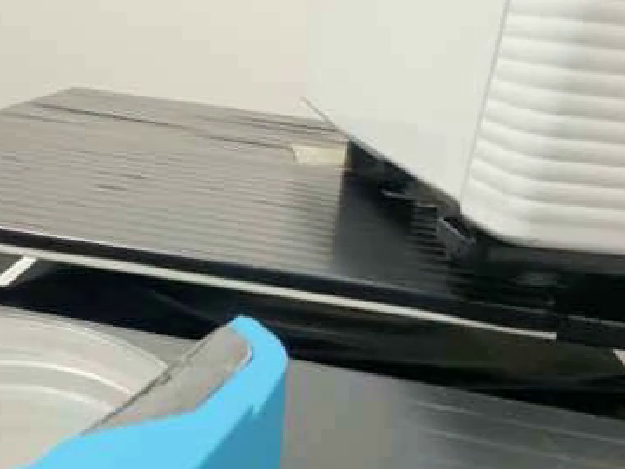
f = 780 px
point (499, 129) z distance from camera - 0.292 m
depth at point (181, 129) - 0.700 m
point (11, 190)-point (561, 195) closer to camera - point (561, 195)
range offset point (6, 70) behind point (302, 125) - 0.314 m
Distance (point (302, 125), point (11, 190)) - 0.443 m
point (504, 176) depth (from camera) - 0.288 m
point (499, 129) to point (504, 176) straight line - 0.018 m
